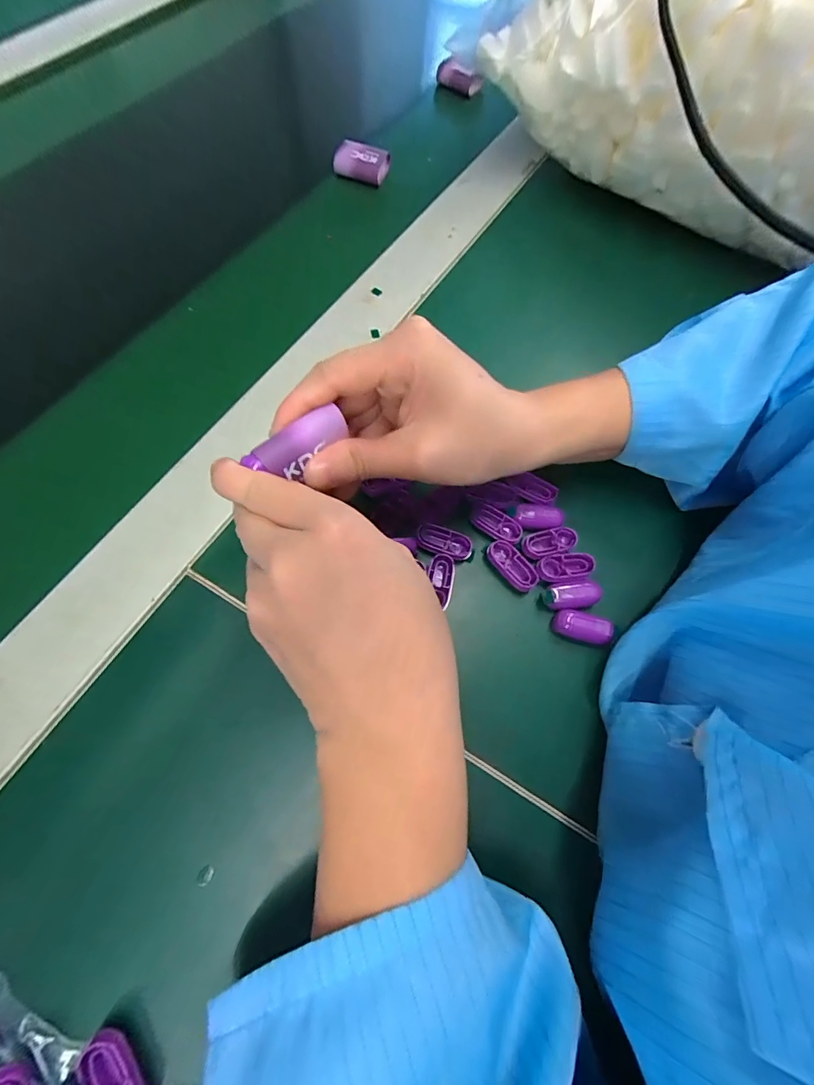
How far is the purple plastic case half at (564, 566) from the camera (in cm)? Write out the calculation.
Edge pixels: (536, 572), (594, 562)
Physical span ~ 3.5 cm
Apparent span = sqrt((594 - 536)**2 + (572 - 562)**2) = 59 px
Focal length ~ 430 px
Depth = focal length * physical span / apparent span = 430 * 3.5 / 59 = 25.5 cm
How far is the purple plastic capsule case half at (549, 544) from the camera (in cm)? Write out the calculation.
Edge pixels: (521, 551), (577, 535)
Physical span ~ 3.5 cm
Apparent span = sqrt((577 - 521)**2 + (551 - 535)**2) = 58 px
Depth = focal length * physical span / apparent span = 430 * 3.5 / 58 = 25.9 cm
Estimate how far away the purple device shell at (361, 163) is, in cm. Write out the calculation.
Edge pixels: (334, 154), (388, 171)
Physical span ~ 5.0 cm
Apparent span = sqrt((388 - 334)**2 + (171 - 154)**2) = 57 px
Depth = focal length * physical span / apparent span = 430 * 5.0 / 57 = 37.7 cm
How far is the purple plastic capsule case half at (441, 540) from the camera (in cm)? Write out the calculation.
Edge pixels: (416, 534), (473, 551)
Physical span ~ 3.5 cm
Apparent span = sqrt((473 - 416)**2 + (551 - 534)**2) = 59 px
Depth = focal length * physical span / apparent span = 430 * 3.5 / 59 = 25.5 cm
